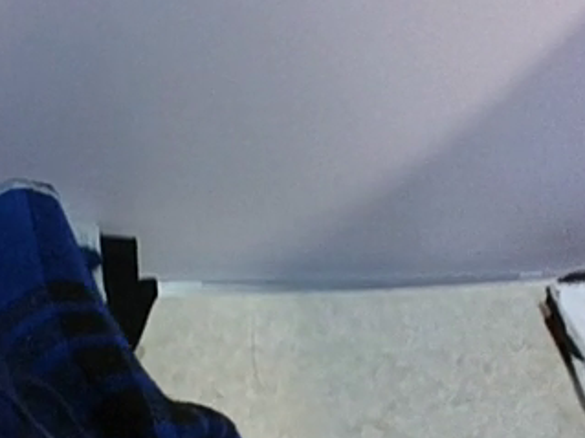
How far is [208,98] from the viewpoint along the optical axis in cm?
61.5

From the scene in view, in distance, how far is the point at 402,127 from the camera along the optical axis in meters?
0.692

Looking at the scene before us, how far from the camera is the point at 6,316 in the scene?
10.9 centimetres

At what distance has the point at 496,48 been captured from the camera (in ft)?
2.133

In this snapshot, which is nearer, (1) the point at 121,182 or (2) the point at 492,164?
(1) the point at 121,182

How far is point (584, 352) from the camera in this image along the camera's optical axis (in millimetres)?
737

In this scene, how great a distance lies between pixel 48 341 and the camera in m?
0.106

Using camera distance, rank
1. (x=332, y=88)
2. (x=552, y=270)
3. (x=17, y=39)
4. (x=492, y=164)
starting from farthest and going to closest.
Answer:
(x=552, y=270) > (x=492, y=164) > (x=332, y=88) > (x=17, y=39)

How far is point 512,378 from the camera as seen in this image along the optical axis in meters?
0.750

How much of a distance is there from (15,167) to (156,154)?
6.11 inches

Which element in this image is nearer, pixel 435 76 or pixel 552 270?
pixel 435 76

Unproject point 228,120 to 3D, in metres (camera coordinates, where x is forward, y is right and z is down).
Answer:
(0.639, -0.066, -0.103)

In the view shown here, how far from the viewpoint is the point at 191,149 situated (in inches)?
25.71

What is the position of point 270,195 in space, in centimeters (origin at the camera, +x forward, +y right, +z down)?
(71.5, -2.5, -2.7)

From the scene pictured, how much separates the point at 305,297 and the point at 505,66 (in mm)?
371

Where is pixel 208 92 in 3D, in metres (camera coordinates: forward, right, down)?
(0.612, -0.084, -0.127)

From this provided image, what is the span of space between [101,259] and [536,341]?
0.575 meters

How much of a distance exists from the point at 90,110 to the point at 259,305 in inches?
12.51

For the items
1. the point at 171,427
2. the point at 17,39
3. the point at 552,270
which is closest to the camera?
the point at 171,427

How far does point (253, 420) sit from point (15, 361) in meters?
0.564

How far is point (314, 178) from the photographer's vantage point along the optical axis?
0.713m

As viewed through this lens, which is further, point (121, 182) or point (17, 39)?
point (121, 182)

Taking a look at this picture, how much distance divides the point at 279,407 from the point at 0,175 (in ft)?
1.297
